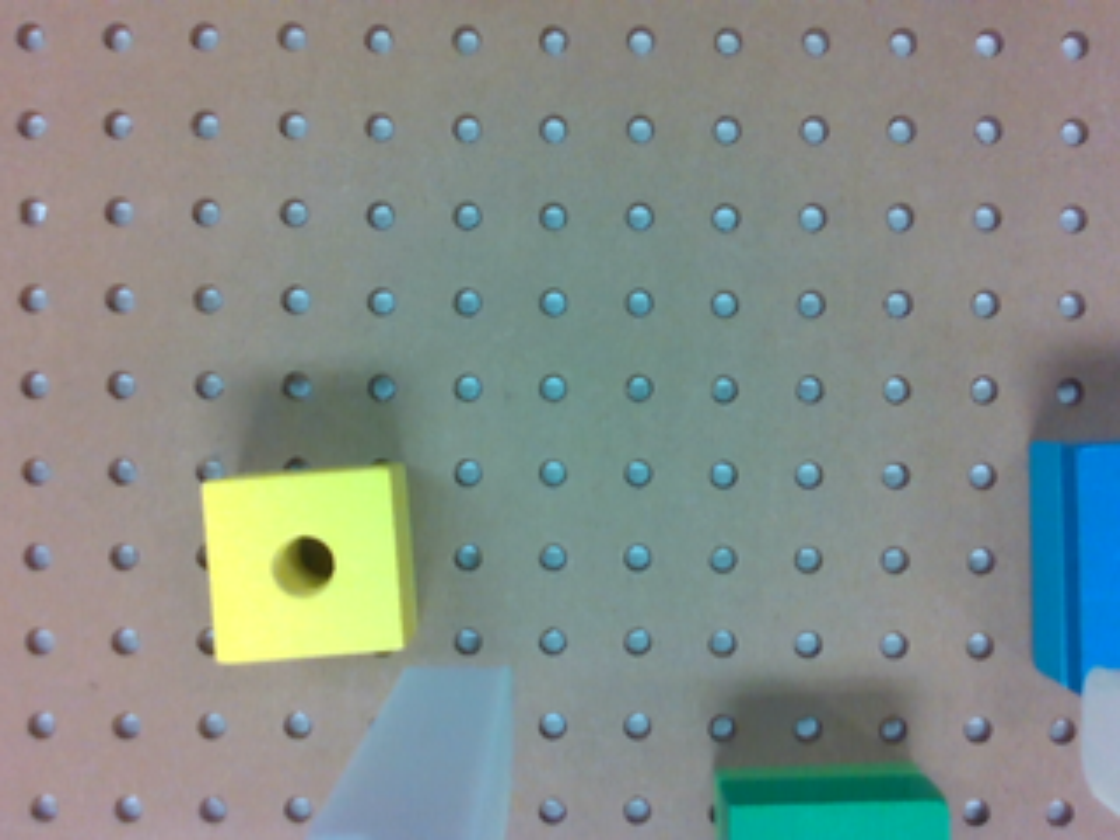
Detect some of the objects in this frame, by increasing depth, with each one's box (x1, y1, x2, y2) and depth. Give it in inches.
1. blue block: [1029, 441, 1120, 693], 11.2 in
2. green block: [714, 763, 952, 840], 11.2 in
3. yellow block: [203, 462, 416, 665], 12.0 in

